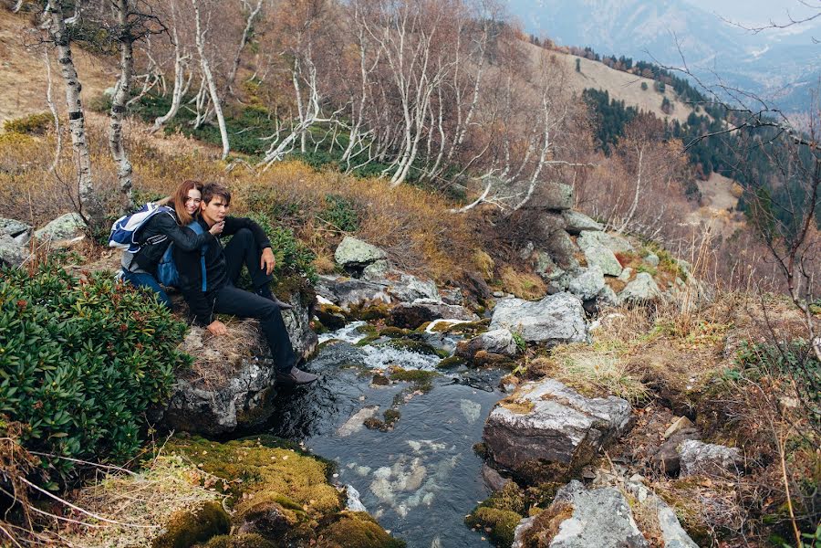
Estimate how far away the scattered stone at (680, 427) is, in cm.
517.2
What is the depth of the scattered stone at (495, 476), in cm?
481.6
